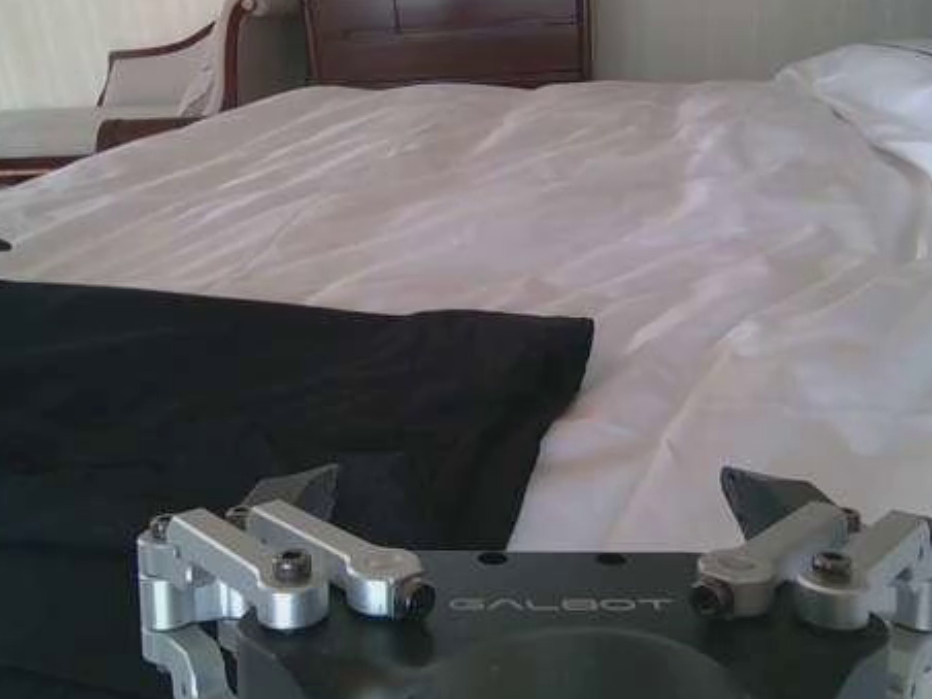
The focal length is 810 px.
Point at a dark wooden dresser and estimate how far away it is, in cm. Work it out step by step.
Position in the image: (448, 27)
Endpoints: (305, 42), (591, 19)
Size in the image = √((591 − 305)² + (42 − 19)²) = 287 px
Actual size ≈ 115.4 cm
Depth = focal length × actual size / size in the image = 810 × 115.4 / 287 = 325.7 cm
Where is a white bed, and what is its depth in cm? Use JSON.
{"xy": [753, 312], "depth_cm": 54.1}
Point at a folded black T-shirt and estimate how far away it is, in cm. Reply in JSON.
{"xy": [155, 436], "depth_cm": 44.1}
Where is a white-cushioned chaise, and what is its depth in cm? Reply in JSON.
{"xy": [71, 116], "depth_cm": 370.1}
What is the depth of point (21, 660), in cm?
30.3
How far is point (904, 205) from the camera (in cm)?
75.5
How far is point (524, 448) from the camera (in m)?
0.416
